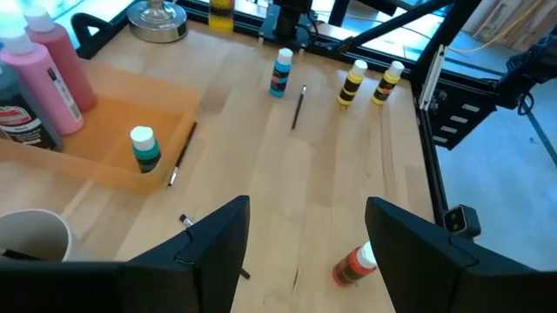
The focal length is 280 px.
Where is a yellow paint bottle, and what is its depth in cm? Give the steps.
Position in the image: (392, 76)
Endpoints: (375, 102), (400, 63)
Size in the image = √((400 − 375)² + (102 − 63)²) = 46 px
True size ≈ 10.0 cm
Distance from the camera = focal length × true size / size in the image = 280 × 10.0 / 46 = 60.9 cm
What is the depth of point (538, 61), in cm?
64.8
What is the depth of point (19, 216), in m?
0.26
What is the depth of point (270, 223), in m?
0.43
